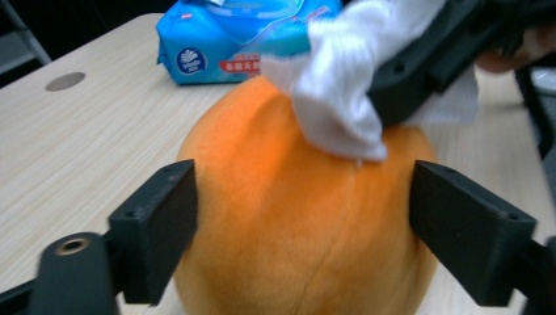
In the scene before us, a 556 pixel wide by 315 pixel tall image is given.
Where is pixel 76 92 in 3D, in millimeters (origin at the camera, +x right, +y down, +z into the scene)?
(-252, -82, 353)

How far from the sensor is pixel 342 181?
7.9 centimetres

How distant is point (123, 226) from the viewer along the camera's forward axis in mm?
61

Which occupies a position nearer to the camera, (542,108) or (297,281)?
(297,281)

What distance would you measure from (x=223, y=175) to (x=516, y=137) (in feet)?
0.800

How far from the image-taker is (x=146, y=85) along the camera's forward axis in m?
0.345

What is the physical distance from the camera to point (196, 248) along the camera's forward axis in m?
0.084

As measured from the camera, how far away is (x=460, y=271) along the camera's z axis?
7.0 cm

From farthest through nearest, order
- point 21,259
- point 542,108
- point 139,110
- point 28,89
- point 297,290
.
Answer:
point 28,89 > point 139,110 > point 542,108 > point 21,259 > point 297,290

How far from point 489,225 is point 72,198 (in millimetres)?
267

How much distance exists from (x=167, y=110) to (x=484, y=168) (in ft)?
0.945

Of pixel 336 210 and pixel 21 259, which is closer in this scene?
pixel 336 210

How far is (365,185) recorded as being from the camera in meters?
0.080

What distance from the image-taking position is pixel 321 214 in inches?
3.02

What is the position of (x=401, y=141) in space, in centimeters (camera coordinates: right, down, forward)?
(4.1, -0.6, 9.4)

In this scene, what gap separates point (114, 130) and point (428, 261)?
294mm

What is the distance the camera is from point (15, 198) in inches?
9.16

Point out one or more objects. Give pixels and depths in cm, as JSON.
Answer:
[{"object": "ball", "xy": [302, 217], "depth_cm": 7.7}]
